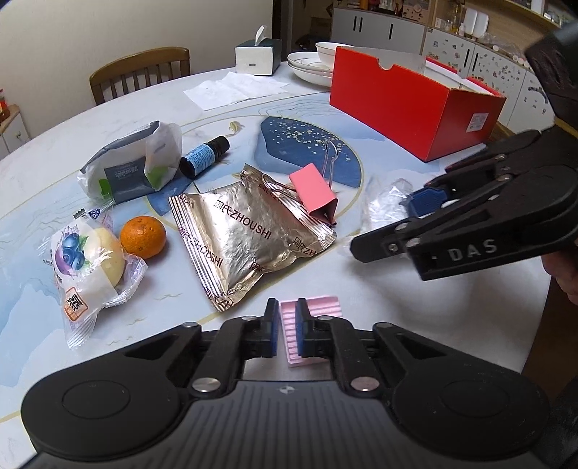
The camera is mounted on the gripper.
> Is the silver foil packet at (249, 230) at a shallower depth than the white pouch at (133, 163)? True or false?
True.
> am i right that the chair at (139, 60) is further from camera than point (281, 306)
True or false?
True.
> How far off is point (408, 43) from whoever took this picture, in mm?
Roughly 1553 mm.
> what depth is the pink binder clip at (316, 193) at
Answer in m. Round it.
Roughly 0.21 m.
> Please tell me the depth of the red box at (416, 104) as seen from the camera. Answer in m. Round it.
Roughly 0.29 m.
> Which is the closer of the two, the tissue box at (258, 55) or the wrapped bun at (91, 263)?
The wrapped bun.
